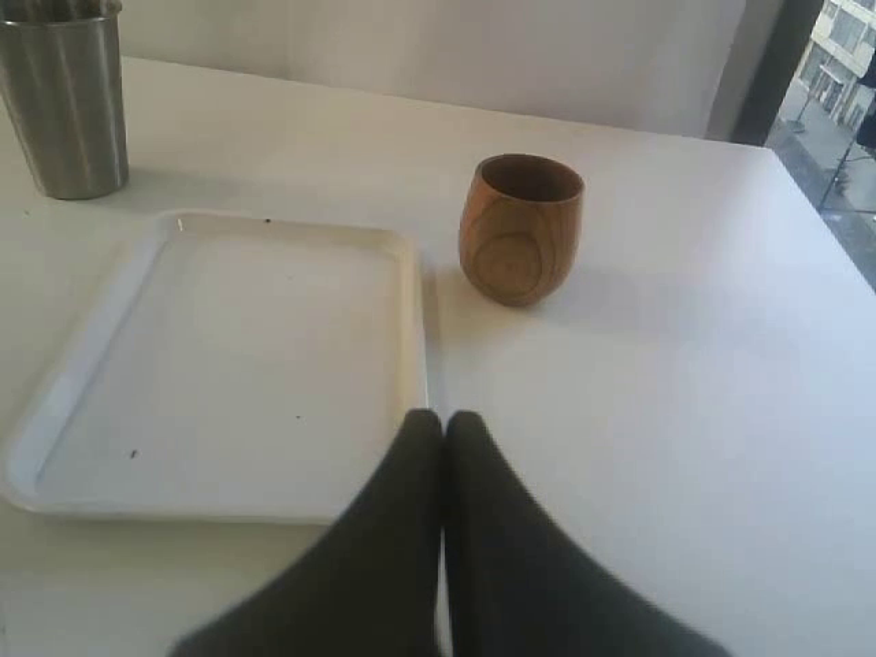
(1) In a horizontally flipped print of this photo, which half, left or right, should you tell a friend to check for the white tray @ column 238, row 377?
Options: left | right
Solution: right
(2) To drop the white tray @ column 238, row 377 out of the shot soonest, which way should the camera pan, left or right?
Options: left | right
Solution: right
